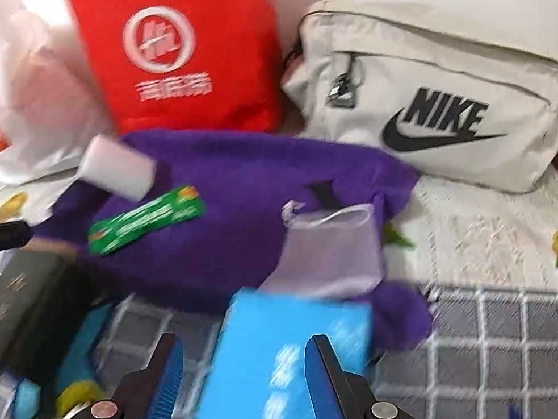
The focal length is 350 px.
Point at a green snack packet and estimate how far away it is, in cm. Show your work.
Position in the image: (181, 204)
Opposite edges: (88, 243), (199, 197)
Span in pixels = √((199 − 88)² + (243 − 197)²) = 120 px
Real span ≈ 13.1 cm
Distance from the camera = focal length × real span / span in pixels = 350 × 13.1 / 120 = 38.2 cm
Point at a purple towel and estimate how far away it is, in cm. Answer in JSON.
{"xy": [187, 266], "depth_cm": 31.5}
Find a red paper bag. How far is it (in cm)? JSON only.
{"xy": [175, 20], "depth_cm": 31.7}
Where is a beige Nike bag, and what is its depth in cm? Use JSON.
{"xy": [456, 99], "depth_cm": 28.4}
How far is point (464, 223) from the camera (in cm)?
30.2
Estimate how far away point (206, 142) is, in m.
0.407
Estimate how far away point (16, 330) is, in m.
0.226
